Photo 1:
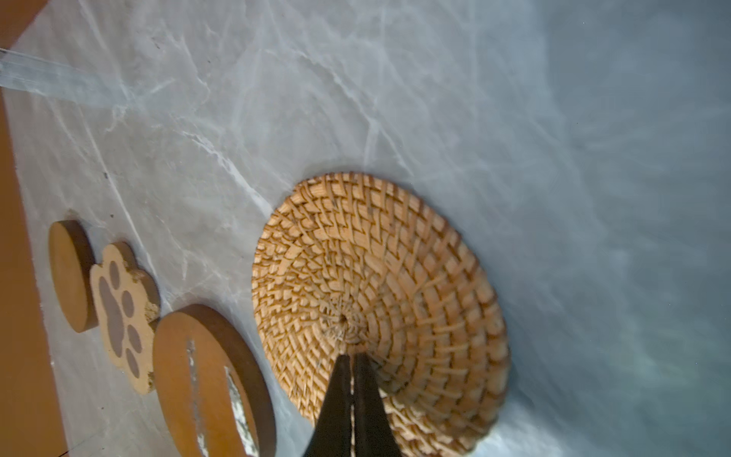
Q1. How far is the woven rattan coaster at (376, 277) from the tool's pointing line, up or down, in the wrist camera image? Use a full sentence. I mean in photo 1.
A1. To bring the jaws onto the woven rattan coaster at (376, 277) vertically in the wrist view, the gripper should travel 3.0 centimeters up.

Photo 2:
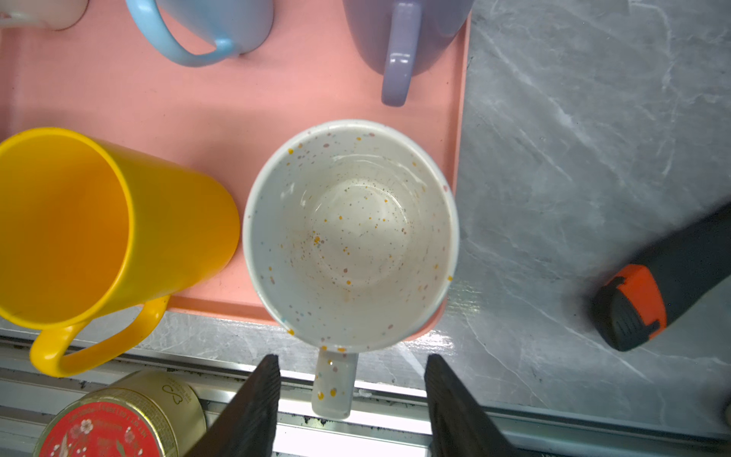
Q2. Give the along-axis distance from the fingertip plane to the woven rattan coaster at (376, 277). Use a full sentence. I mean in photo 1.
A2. For the fingertips to be even with the woven rattan coaster at (376, 277), the arm must advance 1.1 centimeters.

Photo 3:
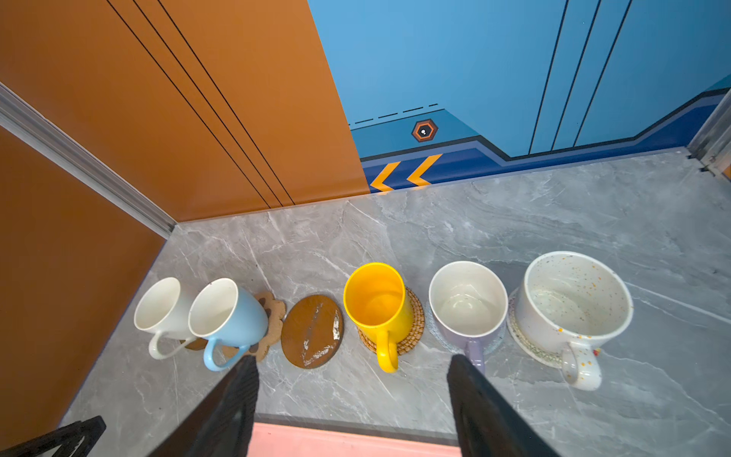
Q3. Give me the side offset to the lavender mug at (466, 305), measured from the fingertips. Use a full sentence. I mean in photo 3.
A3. Centering the tool tip on the lavender mug at (466, 305) calls for a sideways translation of 16.3 centimeters to the right.

